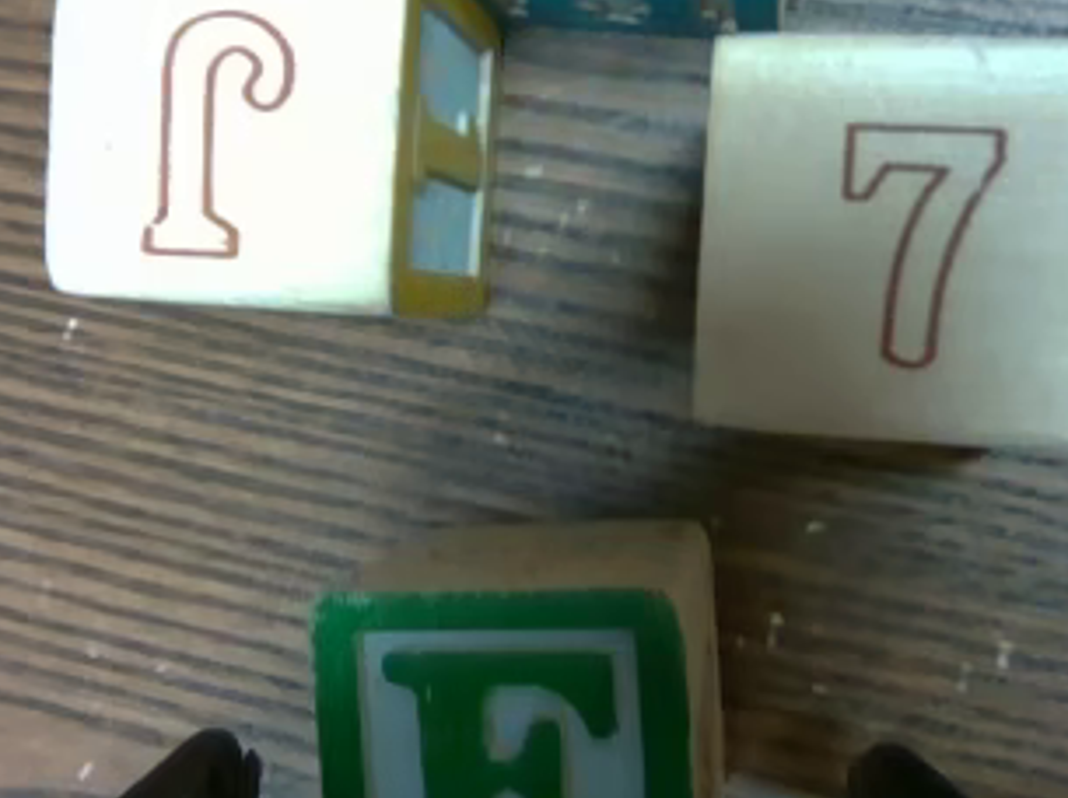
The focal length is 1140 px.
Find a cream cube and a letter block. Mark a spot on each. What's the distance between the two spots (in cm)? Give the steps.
Cream cube: pixel (919, 159), depth ~ 8.1 cm
Letter block: pixel (274, 57), depth ~ 8.9 cm
Offset in the image plane ~ 4.9 cm
Depth offset = 8.9 - 8.1 = 0.8 cm
Straight-line distance = sqrt(offset in the image plane**2 + depth offset**2) = sqrt(4.9**2 + 0.8**2) = 5.0 cm
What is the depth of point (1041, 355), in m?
0.081
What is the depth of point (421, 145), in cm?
9.4
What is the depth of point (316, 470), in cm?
12.3
